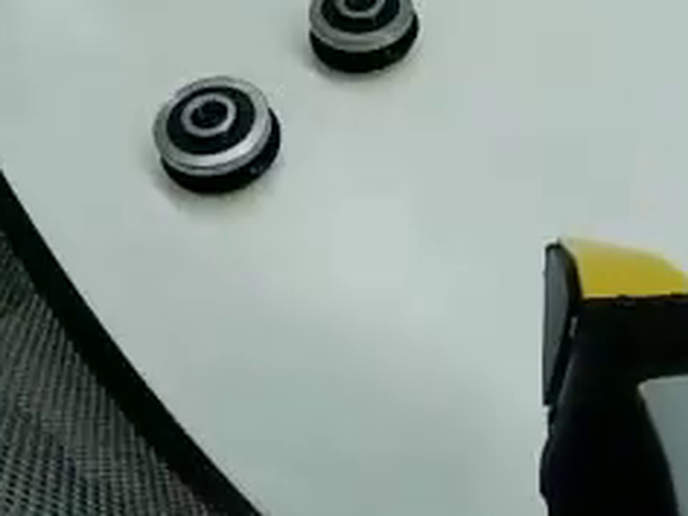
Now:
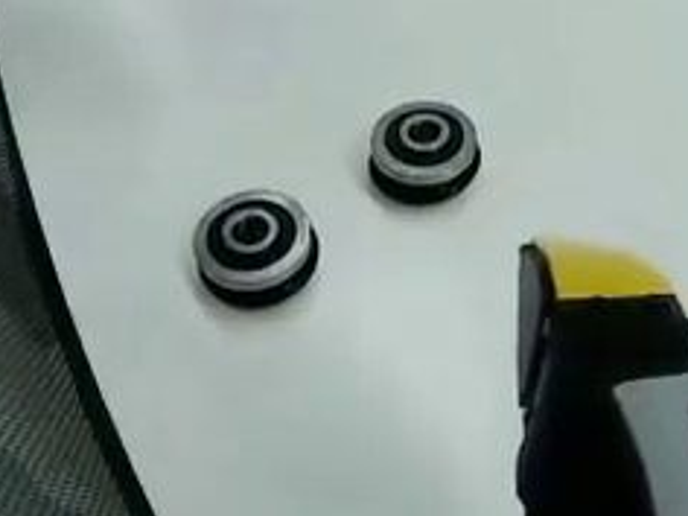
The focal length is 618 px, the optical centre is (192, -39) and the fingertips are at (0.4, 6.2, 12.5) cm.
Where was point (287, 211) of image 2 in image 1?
[243, 93]
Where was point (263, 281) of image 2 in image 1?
[227, 164]
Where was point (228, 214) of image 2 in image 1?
[186, 102]
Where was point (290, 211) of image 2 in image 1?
[246, 93]
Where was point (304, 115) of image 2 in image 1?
[236, 2]
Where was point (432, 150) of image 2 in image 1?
[370, 16]
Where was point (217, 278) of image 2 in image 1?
[180, 165]
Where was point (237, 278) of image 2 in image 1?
[201, 163]
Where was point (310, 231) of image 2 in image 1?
[268, 111]
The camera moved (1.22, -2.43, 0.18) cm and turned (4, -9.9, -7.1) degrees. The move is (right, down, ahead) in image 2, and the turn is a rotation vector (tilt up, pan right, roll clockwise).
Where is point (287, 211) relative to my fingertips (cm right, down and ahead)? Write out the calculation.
In image 1: (243, 93)
Lens distortion: too large to triangulate
Depth by eye ≈ 20.3 cm
Right of the camera ≈ 3.3 cm
Down from the camera ≈ 8.8 cm
Offset = (right, down, depth) - fingertips = (3.3, 8.8, 20.3) - (0.4, 6.2, 12.5) = (2.9, 2.6, 7.8) cm
Between the fingers? no
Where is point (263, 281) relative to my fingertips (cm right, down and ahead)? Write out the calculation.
In image 1: (227, 164)
Lens distortion: too large to triangulate
Depth by eye ≈ 18.4 cm
Right of the camera ≈ 2.3 cm
Down from the camera ≈ 10.6 cm
Offset = (right, down, depth) - fingertips = (2.3, 10.6, 18.4) - (0.4, 6.2, 12.5) = (1.9, 4.4, 5.9) cm
Between the fingers? no
